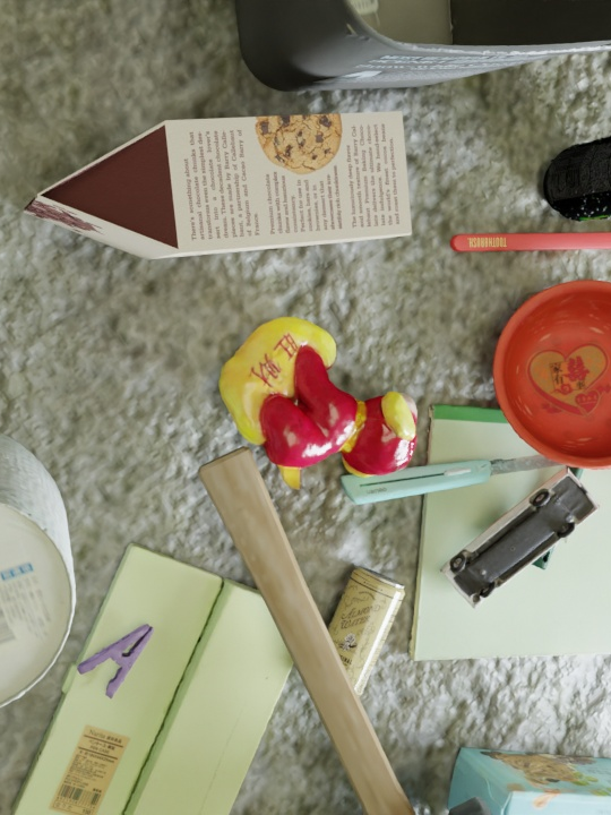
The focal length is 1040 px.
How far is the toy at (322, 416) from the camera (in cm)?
65.7
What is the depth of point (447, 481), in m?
0.702
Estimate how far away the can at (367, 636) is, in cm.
69.5
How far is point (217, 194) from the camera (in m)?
0.568
